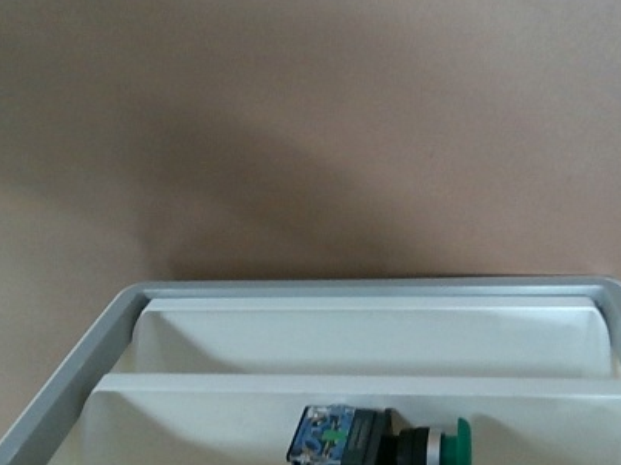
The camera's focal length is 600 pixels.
Q1. Locate the green-capped button and estimate the distance from the camera (mm). If something is missing from the image, reply 'null'.
A1. [387, 450], 254 mm

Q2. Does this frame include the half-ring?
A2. no

